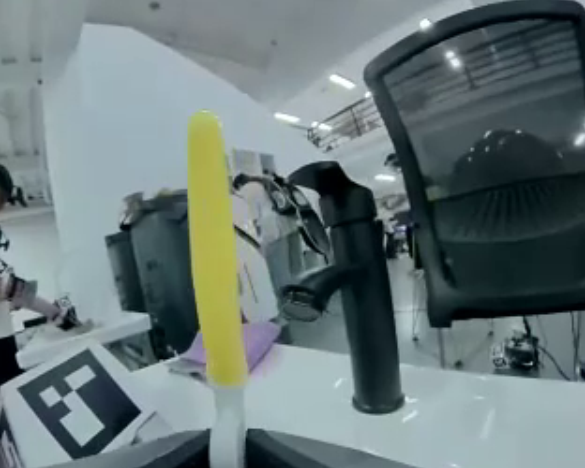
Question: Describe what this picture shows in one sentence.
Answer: Your wrist or gripper camera looks over a white table in a large indoor space, with an upright yellow-handled object in front, a black faucet, a purple cloth and a black mesh-backed chair.

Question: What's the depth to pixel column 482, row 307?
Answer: Estimated at 54.5 centimetres.

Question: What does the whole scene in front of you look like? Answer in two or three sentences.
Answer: You are facing a white table holding a black faucet, a folded purple cloth and a black-and-white square marker, with a long yellow object with a white stem standing upright close to you. Behind the table are a black mesh office chair, other dark equipment and a large white wall. Ceiling lights and a railing are visible higher up, and part of a person can be seen at the left edge.

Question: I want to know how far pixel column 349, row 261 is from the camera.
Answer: Looks like 20.5 centimetres.

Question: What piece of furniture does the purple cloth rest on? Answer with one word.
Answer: Table

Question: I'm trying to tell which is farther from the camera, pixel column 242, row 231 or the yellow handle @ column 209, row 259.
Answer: My answer is pixel column 242, row 231.

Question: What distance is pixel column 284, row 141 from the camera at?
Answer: It's roughly 403.0 centimetres from the lens.

